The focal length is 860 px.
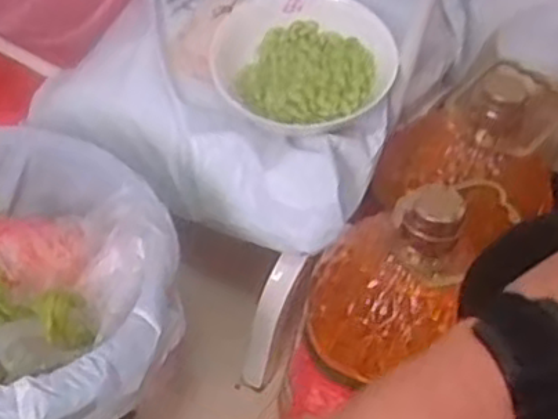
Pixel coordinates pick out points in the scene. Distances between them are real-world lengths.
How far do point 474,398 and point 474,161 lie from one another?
1.641 ft

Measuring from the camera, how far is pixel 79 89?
3.060 ft

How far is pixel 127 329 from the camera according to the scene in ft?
2.043

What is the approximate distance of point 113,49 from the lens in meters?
0.950

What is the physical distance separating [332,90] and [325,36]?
82 millimetres

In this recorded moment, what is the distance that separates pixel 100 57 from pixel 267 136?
247mm

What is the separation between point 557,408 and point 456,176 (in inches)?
19.70

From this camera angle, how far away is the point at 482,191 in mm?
709

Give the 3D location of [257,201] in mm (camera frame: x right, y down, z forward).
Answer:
(-22, -7, 819)

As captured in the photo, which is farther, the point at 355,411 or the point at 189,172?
the point at 189,172

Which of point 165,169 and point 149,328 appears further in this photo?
point 165,169

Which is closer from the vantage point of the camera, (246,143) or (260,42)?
(246,143)

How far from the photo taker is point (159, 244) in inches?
26.68

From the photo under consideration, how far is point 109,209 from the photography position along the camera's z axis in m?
0.735

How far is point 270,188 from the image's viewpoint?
0.815m

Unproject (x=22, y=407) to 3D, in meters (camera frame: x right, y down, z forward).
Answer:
(-0.176, 0.135, 0.565)

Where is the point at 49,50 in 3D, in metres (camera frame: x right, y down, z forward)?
(-0.293, -0.202, 1.076)

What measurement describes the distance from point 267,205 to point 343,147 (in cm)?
9.3

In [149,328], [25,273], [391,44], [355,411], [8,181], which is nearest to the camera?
[355,411]

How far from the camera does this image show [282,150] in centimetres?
82.2

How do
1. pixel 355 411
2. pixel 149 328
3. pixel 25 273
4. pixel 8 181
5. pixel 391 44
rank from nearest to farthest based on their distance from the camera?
1. pixel 355 411
2. pixel 149 328
3. pixel 25 273
4. pixel 8 181
5. pixel 391 44

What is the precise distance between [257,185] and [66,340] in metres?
0.249

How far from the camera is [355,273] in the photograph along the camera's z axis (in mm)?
695
